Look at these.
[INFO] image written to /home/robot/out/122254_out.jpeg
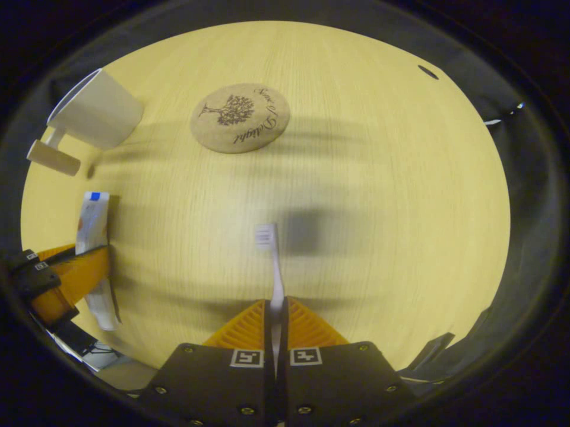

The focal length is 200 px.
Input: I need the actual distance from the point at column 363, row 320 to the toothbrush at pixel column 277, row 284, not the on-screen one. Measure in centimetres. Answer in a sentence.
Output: I'd say 9.5 centimetres.
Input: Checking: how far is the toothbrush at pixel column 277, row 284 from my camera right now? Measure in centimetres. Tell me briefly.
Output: Around 15.3 centimetres.
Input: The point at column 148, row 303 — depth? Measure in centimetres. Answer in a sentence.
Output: That's 15.0 centimetres.
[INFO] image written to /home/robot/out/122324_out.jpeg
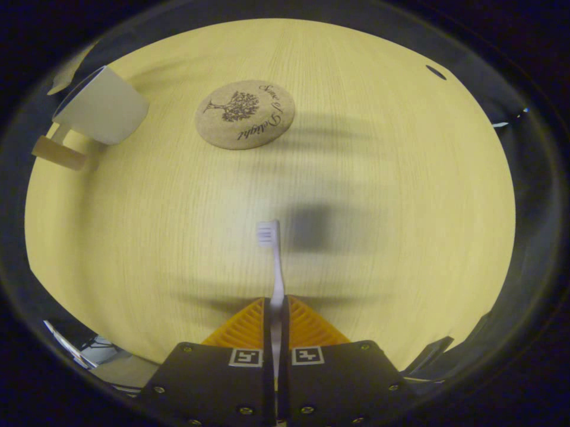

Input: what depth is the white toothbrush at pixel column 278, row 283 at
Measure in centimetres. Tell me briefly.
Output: Roughly 15.0 centimetres.
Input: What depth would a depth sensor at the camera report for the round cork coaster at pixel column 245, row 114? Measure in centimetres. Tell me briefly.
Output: Estimated at 17.5 centimetres.
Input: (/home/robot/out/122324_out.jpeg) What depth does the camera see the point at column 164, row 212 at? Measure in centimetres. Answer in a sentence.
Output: The camera is 16.6 centimetres from the point at column 164, row 212.
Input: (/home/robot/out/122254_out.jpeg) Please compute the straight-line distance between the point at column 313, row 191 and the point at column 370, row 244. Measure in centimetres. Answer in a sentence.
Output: They're about 7.1 centimetres apart.
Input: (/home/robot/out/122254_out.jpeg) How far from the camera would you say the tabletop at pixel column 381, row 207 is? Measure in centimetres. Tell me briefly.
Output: Roughly 15.9 centimetres from the viewpoint.
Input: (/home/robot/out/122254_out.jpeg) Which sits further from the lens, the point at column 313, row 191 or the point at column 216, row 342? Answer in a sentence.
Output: The point at column 313, row 191 is further.
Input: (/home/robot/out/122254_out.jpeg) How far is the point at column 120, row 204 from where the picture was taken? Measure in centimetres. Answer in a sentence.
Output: I'd estimate 16.2 centimetres.
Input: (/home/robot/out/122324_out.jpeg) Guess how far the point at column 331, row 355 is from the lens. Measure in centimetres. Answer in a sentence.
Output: I'd say 6.0 centimetres.
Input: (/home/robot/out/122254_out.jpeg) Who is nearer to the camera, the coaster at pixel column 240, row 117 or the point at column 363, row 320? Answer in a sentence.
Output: The point at column 363, row 320 is nearer the lens.
